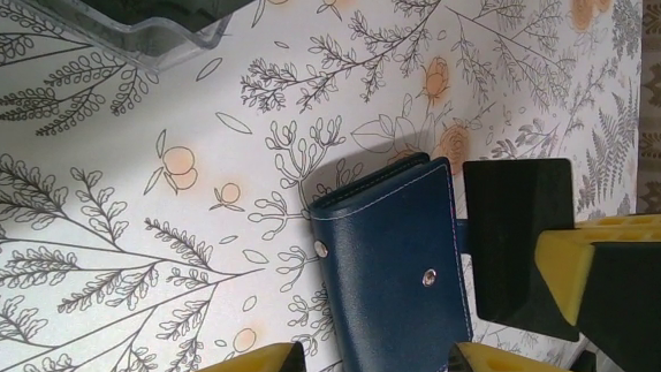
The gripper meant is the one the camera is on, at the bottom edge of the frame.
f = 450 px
Measured left/right from the fingertips, the navy card holder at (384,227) sits 4 mm to the right.
In the pointing direction, the distance still to close between the jaws and the navy card holder is 89 mm.
